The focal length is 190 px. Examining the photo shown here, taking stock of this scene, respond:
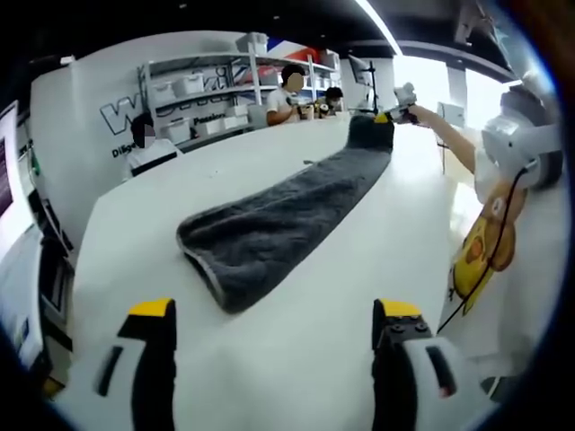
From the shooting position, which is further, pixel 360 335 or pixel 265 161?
pixel 265 161

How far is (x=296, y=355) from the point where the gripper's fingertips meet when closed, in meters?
0.07

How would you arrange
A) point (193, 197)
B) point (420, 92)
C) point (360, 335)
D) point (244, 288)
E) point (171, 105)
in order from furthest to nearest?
point (420, 92)
point (171, 105)
point (193, 197)
point (244, 288)
point (360, 335)

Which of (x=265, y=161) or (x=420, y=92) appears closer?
(x=265, y=161)

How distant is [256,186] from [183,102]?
241.2cm

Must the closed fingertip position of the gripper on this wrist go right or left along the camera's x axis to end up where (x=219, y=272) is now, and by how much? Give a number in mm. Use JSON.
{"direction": "left", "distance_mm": 63}

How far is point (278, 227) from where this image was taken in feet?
0.81

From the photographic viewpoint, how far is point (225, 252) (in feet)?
0.71

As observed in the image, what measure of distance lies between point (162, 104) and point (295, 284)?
7.776 feet

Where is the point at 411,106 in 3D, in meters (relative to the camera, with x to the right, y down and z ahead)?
(0.418, -0.358, 0.435)

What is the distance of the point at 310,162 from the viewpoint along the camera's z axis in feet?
1.71

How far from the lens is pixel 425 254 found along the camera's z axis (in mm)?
195

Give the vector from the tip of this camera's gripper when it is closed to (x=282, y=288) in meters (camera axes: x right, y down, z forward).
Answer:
(0.001, 0.027, 0.066)

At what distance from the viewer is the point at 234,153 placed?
0.72 m

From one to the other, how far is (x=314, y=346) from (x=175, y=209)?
0.38 m

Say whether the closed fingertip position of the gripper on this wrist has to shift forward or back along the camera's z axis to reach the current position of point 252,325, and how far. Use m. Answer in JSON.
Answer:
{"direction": "forward", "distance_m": 0.032}

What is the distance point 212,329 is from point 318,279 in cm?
12.4

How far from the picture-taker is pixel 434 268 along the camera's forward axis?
0.17 metres

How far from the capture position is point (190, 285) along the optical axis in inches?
7.89

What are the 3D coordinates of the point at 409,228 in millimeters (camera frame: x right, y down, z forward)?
(190, 19, 242)

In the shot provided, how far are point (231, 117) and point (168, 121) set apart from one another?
0.88 meters

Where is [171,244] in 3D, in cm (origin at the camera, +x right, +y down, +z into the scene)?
(-18.7, 4.8, 27.0)

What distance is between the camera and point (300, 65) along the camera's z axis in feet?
9.66

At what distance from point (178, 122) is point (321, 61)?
4281mm

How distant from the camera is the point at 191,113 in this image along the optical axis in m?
2.15

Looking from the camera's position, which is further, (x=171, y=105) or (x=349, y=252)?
(x=171, y=105)

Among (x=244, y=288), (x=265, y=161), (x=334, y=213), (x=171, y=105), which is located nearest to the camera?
(x=244, y=288)
